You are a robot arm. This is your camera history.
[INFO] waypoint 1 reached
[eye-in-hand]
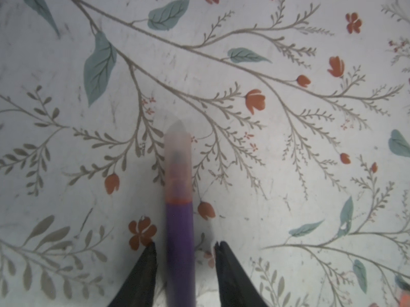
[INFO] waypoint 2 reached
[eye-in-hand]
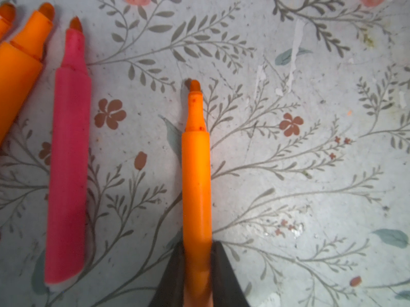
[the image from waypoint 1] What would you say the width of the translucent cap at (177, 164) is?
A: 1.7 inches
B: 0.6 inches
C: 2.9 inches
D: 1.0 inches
B
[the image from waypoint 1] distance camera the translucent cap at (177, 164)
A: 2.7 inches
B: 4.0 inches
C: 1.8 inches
B
